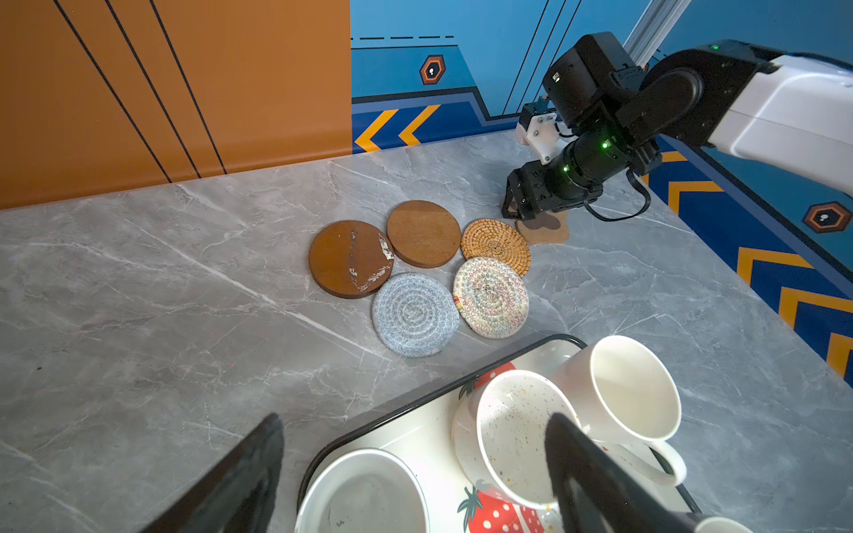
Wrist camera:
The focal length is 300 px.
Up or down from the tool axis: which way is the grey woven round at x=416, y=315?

Down.

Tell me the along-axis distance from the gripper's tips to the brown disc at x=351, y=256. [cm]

29.2 centimeters.

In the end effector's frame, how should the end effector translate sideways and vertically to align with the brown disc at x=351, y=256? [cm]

Left by 8.1 centimeters / down by 8.2 centimeters.

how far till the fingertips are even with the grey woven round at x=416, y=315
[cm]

24.2 centimeters.

